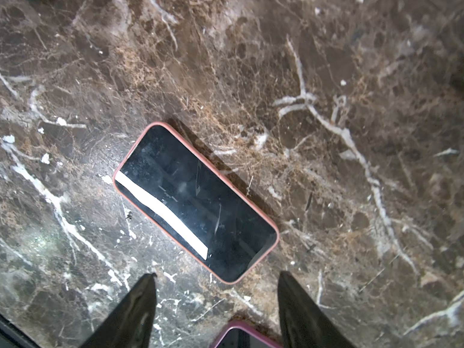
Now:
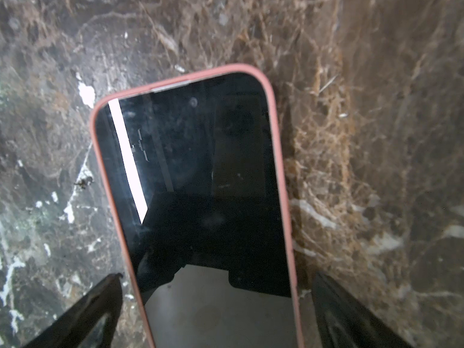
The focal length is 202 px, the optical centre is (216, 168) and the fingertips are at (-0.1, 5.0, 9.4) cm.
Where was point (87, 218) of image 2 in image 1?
[140, 230]
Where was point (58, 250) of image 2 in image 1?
[139, 255]
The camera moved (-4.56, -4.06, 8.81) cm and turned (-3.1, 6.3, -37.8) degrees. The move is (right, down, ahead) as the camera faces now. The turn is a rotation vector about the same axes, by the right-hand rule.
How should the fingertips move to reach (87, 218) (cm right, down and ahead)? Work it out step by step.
In image 1: (140, 230)
Lens distortion: small
With the camera's turn undone = (140, 230) rotated by (3.1, -6.3, 37.8) degrees = (95, 153)
Shift in y = 153 - 218 = -65 px
Pixels from centre = 153 - 168 = -15 px
Depth = (focal length × move down - pixels from centre × move ahead) / shift = (202 × (-4.06) - (-15) × 8.81) / (-65) = (-820.12 - (-132.15)) / (-65) = -687.97 / (-65) = 10.6 cm
Right of the camera ≈ -6.8 cm
Down from the camera ≈ 2.4 cm
From the fingertips = (right, down, depth) - fingertips = (-6.8, 2.4, 10.6) - (-0.1, 5.0, 9.4) = (-6.7, -2.6, 1.2) cm
Between the fingers? no
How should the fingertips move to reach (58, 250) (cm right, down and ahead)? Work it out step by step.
In image 1: (139, 255)
Lens distortion: small
With the camera's turn undone = (139, 255) rotated by (3.1, -6.3, 37.8) degrees = (79, 173)
Shift in y = 173 - 250 = -77 px
Pixels from centre = 173 - 168 = 5 px
Depth = (focal length × move down - pixels from centre × move ahead) / shift = (202 × (-4.06) - 5 × 8.81) / (-77) = (-820.12 - 44.05) / (-77) = -864.17 / (-77) = 11.2 cm
Right of the camera ≈ -8.8 cm
Down from the camera ≈ 4.3 cm
From the fingertips = (right, down, depth) - fingertips = (-8.8, 4.3, 11.2) - (-0.1, 5.0, 9.4) = (-8.7, -0.7, 1.8) cm
Between the fingers? no
